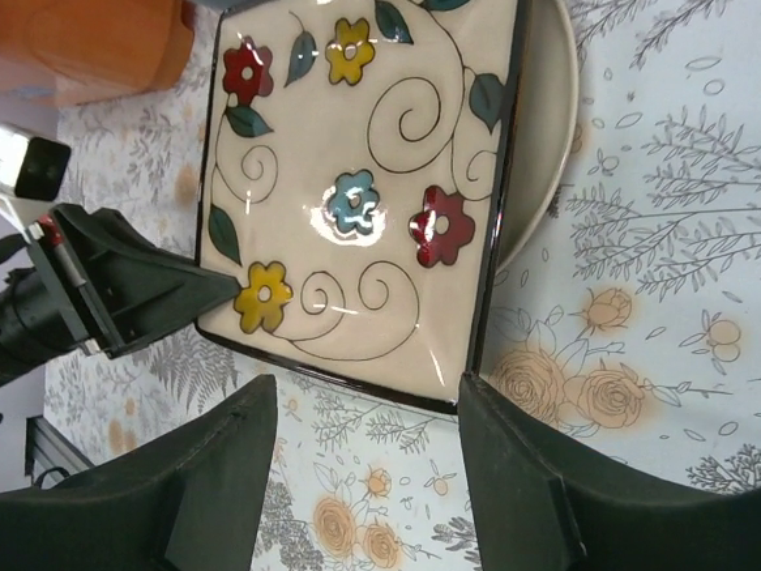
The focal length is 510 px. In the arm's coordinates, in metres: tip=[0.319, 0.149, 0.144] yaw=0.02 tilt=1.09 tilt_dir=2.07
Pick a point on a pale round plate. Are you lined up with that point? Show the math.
Pale round plate: at (548, 131)
Where the gripper would land, going straight down: (550, 366)
Offset right in the picture ≈ 0.004 m
Offset up in the picture ≈ 0.111 m
Picture right, in the arm's axes = (cos(yaw), sin(yaw)) = (cos(0.02), sin(0.02)) = (1.000, 0.020)
Picture up, in the arm's axes = (-sin(yaw), cos(yaw)) = (-0.020, 1.000)
Move = offset right × picture right + offset up × picture up = 0.004 × (1.000, 0.020) + 0.111 × (-0.020, 1.000) = (0.002, 0.111) m
Target = tip + move = (0.319, 0.149) + (0.002, 0.111) = (0.321, 0.260) m
Length of the move = √(0.002² + 0.111²) = 0.111 m
Lined up (within 0.02 m)? 0.111 ≥ 0.02, so no
